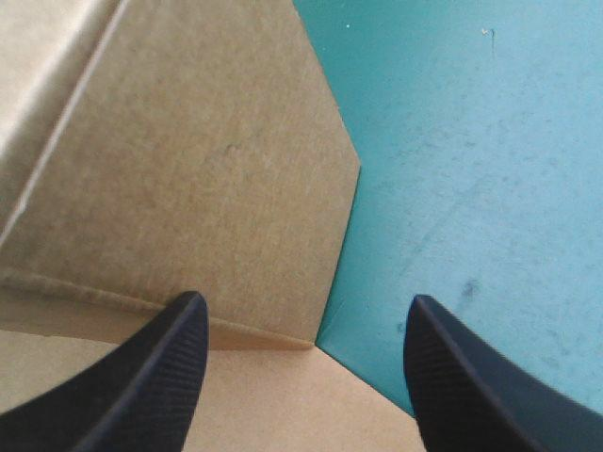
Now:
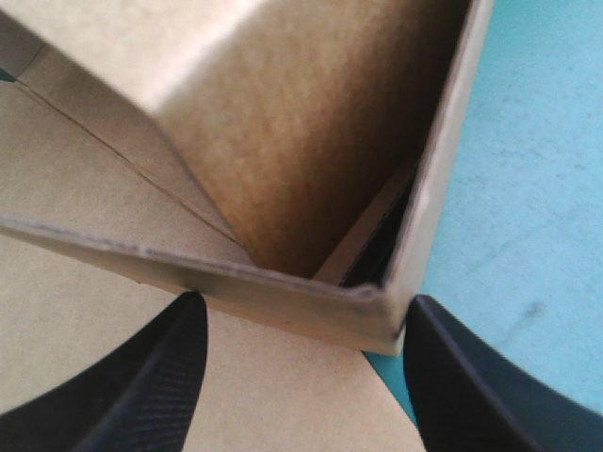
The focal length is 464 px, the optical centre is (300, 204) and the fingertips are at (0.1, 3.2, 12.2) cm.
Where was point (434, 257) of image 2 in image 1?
[367, 269]
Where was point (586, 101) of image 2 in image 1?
[457, 84]
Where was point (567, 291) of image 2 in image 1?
[493, 261]
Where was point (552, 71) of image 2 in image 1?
[420, 67]
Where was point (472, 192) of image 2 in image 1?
[384, 198]
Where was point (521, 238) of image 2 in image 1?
[438, 226]
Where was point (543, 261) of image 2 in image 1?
[463, 240]
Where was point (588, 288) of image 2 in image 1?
[511, 252]
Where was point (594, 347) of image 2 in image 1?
[533, 304]
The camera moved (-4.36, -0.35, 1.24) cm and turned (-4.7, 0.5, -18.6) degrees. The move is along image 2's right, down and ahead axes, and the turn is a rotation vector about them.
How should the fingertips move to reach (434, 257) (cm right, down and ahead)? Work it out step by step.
Match in image 1: (367, 269)
Lens distortion: small
Without the rotation = (367, 269) rotated by (4.7, -0.5, 18.6) degrees = (344, 248)
Parallax in x = 344 - 434 = -90 px
Pixels from centre = 344 - 300 = 44 px
Depth = (focal length * move right - pixels from centre * move ahead) / parallax = (464 * (-4.36) - 44 * 1.24) / (-90) = (-2023.04 - 54.56) / (-90) = -2077.6 / (-90) = 23.1 cm
Right of the camera = (x - centre x) * depth / focal length = (434 - 300) * 23.1 / 464 = 6.7 cm
Down from the camera = (y - centre y) * depth / focal length = (257 - 204) * 23.1 / 464 = 2.6 cm
From the fingertips = (right, down, depth) - fingertips = (6.7, 2.6, 23.1) - (0.1, 3.2, 12.2) = (6.6, -0.6, 10.9) cm
Between the fingers? no
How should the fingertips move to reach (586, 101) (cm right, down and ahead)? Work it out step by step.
Match in image 1: (457, 84)
Lens distortion: small
Without the rotation = (457, 84) rotated by (4.7, -0.5, 18.6) degrees = (492, 101)
Parallax in x = 492 - 586 = -94 px
Pixels from centre = 492 - 300 = 192 px
Depth = (focal length * move right - pixels from centre * move ahead) / parallax = (464 * (-4.36) - 192 * 1.24) / (-94) = (-2023.04 - 238.08) / (-94) = -2261.12 / (-94) = 24.1 cm
Right of the camera ≈ 14.7 cm
Down from the camera ≈ -5.3 cm
From the fingertips = (right, down, depth) - fingertips = (14.7, -5.3, 24.1) - (0.1, 3.2, 12.2) = (14.6, -8.5, 11.9) cm
Between the fingers? no
